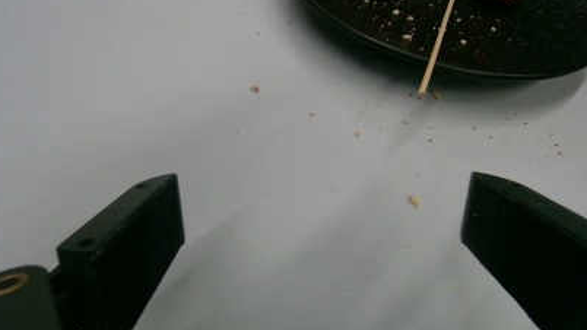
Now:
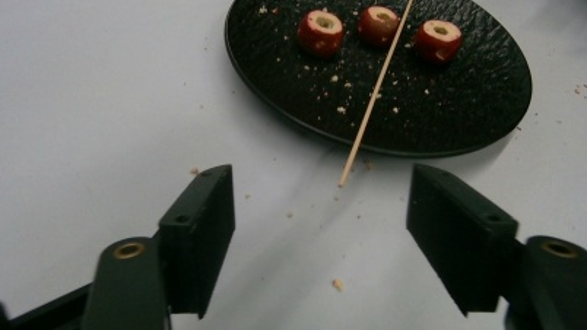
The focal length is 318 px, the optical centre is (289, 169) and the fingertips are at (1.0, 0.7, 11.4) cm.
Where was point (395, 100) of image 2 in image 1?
[460, 34]
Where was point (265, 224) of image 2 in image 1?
[332, 140]
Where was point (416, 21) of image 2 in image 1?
out of view
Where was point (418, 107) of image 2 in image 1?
[486, 41]
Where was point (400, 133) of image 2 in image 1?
[473, 60]
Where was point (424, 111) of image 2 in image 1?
[493, 45]
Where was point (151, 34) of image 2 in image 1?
out of view
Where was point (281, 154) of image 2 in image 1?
[343, 79]
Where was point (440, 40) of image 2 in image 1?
out of view
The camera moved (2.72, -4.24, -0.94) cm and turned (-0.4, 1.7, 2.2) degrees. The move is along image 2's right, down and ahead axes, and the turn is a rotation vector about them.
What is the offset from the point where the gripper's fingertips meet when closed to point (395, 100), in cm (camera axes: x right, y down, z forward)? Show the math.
In image 1: (460, 34)
Lens distortion: small
Corrected for the turn = (460, 34) rotated by (0.4, -1.7, -2.2) degrees = (443, 27)
Parallax in y = 27 - 100 = -73 px
Pixels from centre = 27 - 169 = -142 px
Depth = (focal length * move down - pixels from centre * move ahead) / parallax = (318 * (-4.24) - (-142) * (-0.94)) / (-73) = (-1348.32 - 133.48) / (-73) = -1481.8 / (-73) = 20.3 cm
Right of the camera = (x - centre x) * depth / focal length = (395 - 289) * 20.3 / 318 = 6.8 cm
Down from the camera = (y - centre y) * depth / focal length = (100 - 169) * 20.3 / 318 = -4.4 cm
From the fingertips = (right, down, depth) - fingertips = (6.8, -4.4, 20.3) - (1.0, 0.7, 11.4) = (5.8, -5.1, 8.9) cm
Between the fingers? no
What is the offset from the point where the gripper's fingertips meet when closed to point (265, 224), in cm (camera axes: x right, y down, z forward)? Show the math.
In image 1: (332, 140)
Lens distortion: small
Corrected for the turn = (332, 140) rotated by (0.4, -1.7, -2.2) degrees = (321, 136)
Parallax in y = 136 - 224 = -88 px
Pixels from centre = 136 - 169 = -33 px
Depth = (focal length * move down - pixels from centre * move ahead) / parallax = (318 * (-4.24) - (-33) * (-0.94)) / (-88) = (-1348.32 - 31.02) / (-88) = -1379.34 / (-88) = 15.7 cm
Right of the camera = (x - centre x) * depth / focal length = (265 - 289) * 15.7 / 318 = -1.2 cm
Down from the camera = (y - centre y) * depth / focal length = (224 - 169) * 15.7 / 318 = 2.7 cm
From the fingertips = (right, down, depth) - fingertips = (-1.2, 2.7, 15.7) - (1.0, 0.7, 11.4) = (-2.2, 2.0, 4.3) cm
Between the fingers? no
